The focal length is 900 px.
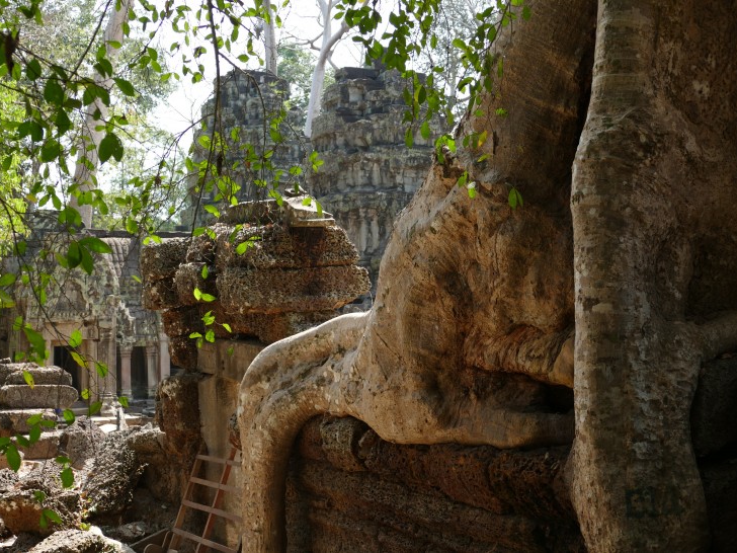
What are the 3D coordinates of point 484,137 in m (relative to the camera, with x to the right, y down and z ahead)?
(0.36, -0.43, 2.79)

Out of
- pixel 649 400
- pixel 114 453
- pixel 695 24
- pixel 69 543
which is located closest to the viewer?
pixel 649 400

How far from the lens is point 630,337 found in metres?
2.24

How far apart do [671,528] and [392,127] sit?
17093mm

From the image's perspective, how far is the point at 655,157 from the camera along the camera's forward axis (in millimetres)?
2426

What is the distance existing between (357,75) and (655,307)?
17.8 metres

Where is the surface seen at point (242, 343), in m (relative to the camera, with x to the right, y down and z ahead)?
(-0.76, 0.40, 5.36)

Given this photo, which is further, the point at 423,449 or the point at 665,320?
the point at 423,449

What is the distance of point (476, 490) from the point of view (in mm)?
2895

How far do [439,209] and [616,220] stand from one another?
2.63ft

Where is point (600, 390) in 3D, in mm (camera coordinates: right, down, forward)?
(576, 282, 2226)

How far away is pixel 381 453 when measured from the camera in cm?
339

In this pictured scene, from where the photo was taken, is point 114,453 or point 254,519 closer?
point 254,519

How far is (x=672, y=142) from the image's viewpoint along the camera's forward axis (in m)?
2.48

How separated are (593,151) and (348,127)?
16.9m

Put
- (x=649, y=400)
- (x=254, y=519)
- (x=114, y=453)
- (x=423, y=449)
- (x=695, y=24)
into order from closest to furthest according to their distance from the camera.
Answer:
1. (x=649, y=400)
2. (x=695, y=24)
3. (x=423, y=449)
4. (x=254, y=519)
5. (x=114, y=453)

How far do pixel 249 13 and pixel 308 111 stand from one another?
2288 centimetres

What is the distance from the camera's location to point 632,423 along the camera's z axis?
219 centimetres

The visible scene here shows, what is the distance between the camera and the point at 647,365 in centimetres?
223

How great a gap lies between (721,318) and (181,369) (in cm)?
426

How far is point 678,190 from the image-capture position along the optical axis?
251 centimetres

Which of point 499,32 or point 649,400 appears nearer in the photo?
point 649,400

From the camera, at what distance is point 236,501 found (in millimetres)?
5451
